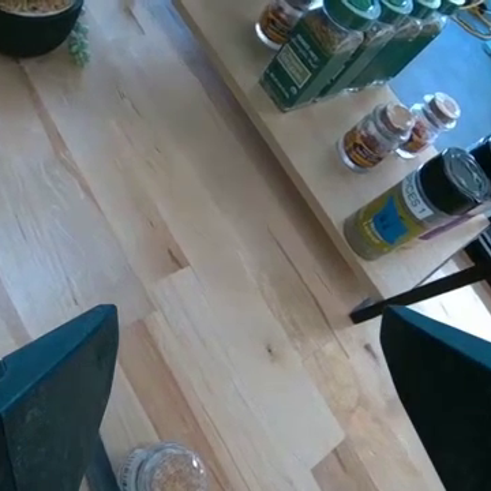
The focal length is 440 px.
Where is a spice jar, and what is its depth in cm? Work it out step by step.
Pixel: (375, 137)
Edge pixels: (360, 120), (391, 153)
Span in pixels = √((391 − 360)² + (153 − 120)²) = 45 px
Physical span ≈ 4.0 cm
Depth = focal length × physical span / span in pixels = 440 × 4.0 / 45 = 39.1 cm
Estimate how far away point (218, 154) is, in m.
0.41
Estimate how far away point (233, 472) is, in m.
0.30
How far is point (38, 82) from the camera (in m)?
0.37
